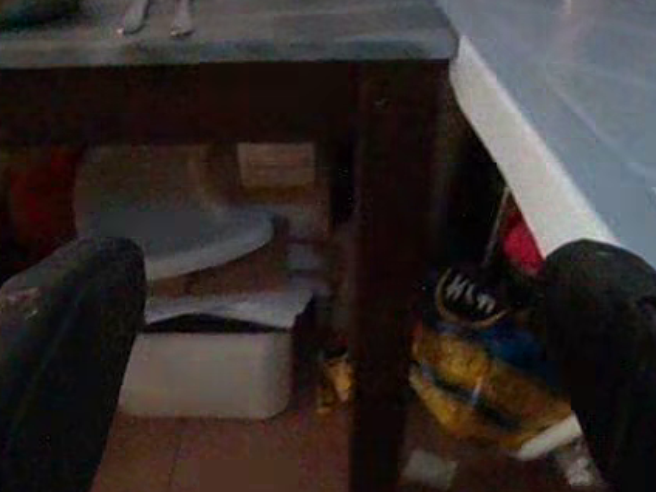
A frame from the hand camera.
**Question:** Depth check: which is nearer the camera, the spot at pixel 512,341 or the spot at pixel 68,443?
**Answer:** The spot at pixel 68,443

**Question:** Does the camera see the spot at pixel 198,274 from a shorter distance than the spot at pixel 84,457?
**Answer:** No

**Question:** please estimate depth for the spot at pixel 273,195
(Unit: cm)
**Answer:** 90.3 centimetres

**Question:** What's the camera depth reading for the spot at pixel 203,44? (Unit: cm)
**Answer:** 44.3 centimetres

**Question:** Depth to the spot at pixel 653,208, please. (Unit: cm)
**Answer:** 23.6 centimetres

